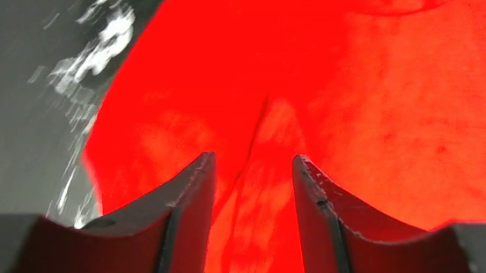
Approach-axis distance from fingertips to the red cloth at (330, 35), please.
about 13.1 cm
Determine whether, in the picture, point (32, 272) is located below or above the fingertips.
below
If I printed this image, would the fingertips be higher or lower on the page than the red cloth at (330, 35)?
lower
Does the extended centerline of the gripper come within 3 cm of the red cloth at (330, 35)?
nope
